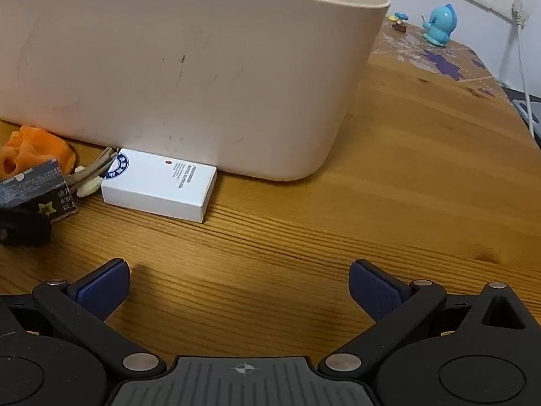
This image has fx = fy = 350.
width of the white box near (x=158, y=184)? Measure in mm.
About 33 millimeters
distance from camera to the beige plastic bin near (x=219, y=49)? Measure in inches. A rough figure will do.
About 5 inches
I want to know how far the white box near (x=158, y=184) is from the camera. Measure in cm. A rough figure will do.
About 18 centimeters
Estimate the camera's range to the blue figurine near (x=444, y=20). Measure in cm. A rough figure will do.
About 42 centimeters
